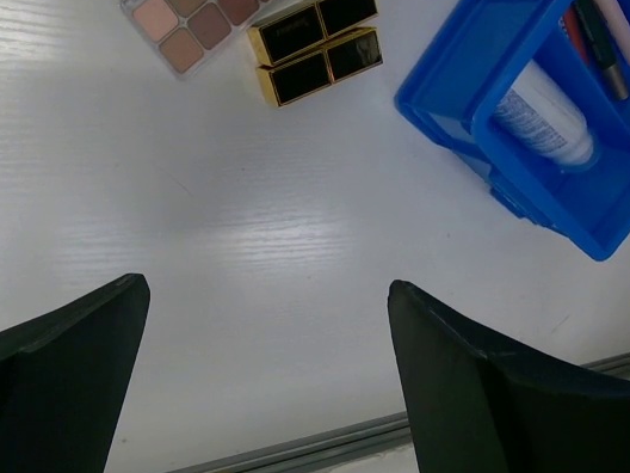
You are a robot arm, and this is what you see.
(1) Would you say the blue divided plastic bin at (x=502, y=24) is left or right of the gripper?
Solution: right
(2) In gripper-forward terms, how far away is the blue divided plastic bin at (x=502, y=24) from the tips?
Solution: approximately 18.7 cm
